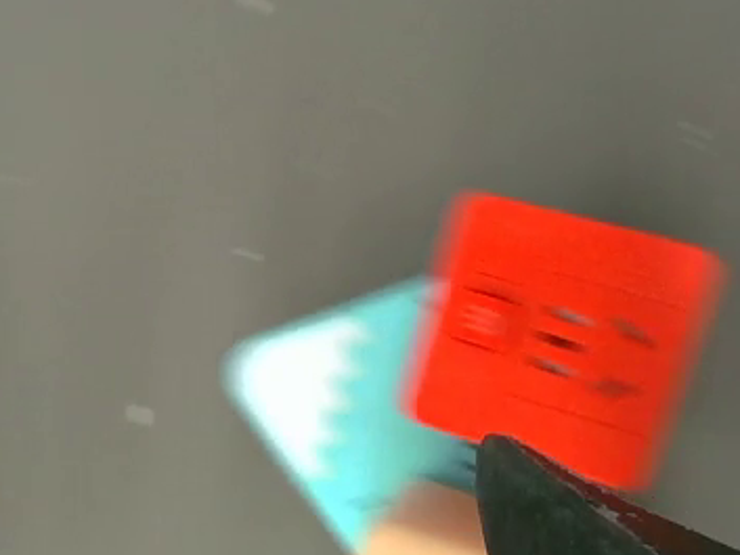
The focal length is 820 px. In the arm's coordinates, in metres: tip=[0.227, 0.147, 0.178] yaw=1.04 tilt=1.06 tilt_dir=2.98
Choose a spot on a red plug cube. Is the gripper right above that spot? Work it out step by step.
Red plug cube: at (558, 346)
Spot straight below the gripper: (453, 429)
Error right in the picture: about 0.043 m
Error up in the picture: about 0.022 m
Picture right, in the arm's axes = (cos(yaw), sin(yaw)) = (cos(1.04), sin(1.04)) = (0.506, 0.862)
Picture up, in the arm's axes = (-sin(yaw), cos(yaw)) = (-0.862, 0.506)
Move = error right * picture right + error up * picture up = 0.043 * (0.506, 0.862) + 0.022 * (-0.862, 0.506) = (0.003, 0.048) m
New position = tip + move = (0.227, 0.147) + (0.003, 0.048) = (0.230, 0.195) m
Distance to move = sqrt(0.003^2 + 0.048^2) = 0.048 m
Lined up (within 0.02 m)? 0.048 >= 0.02, so no
